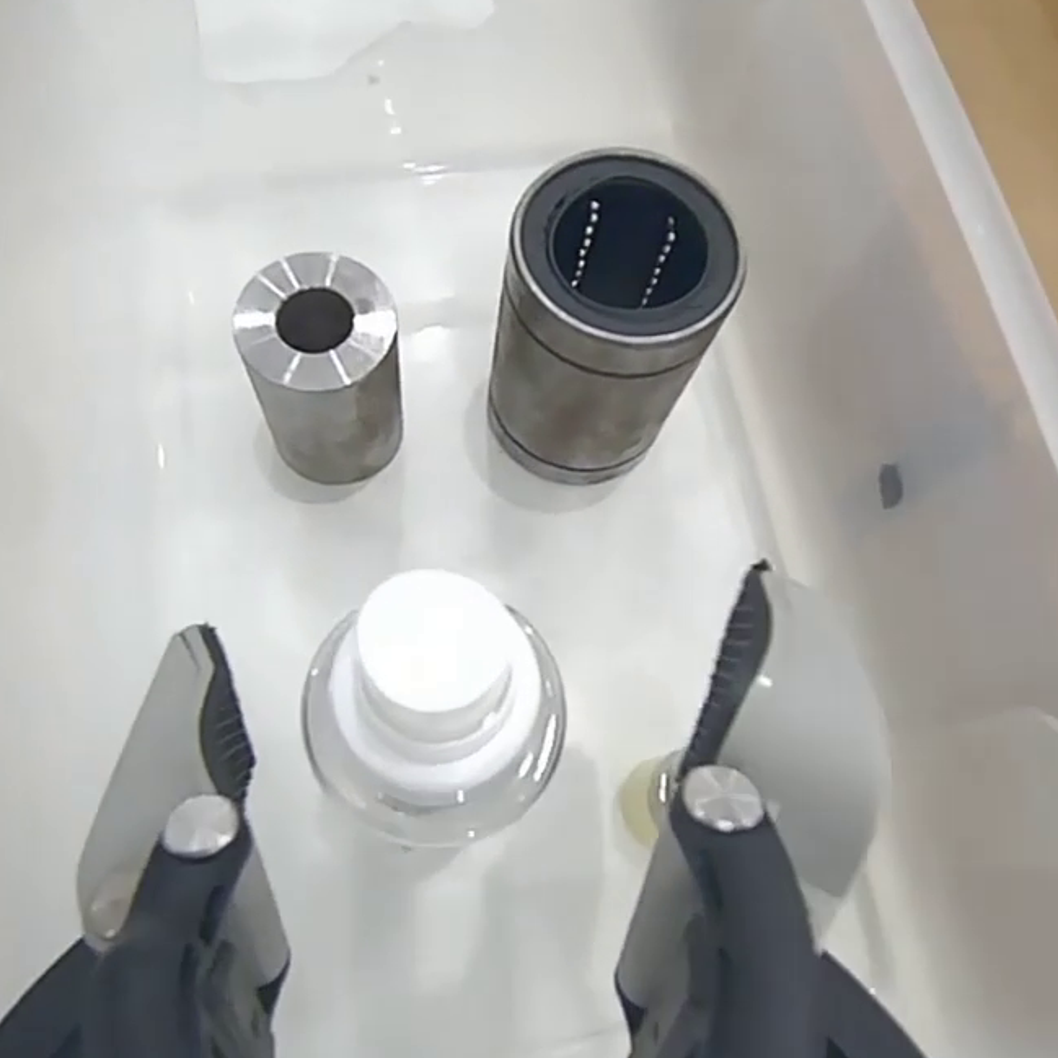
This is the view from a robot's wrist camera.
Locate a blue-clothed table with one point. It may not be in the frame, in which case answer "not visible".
not visible

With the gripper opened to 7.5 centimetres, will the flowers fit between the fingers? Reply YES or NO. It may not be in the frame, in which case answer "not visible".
not visible

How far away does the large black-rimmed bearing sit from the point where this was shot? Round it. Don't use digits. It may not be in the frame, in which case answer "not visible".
Sixteen centimetres

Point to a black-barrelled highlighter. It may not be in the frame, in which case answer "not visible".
not visible

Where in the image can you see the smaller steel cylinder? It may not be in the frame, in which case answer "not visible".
(323, 364)

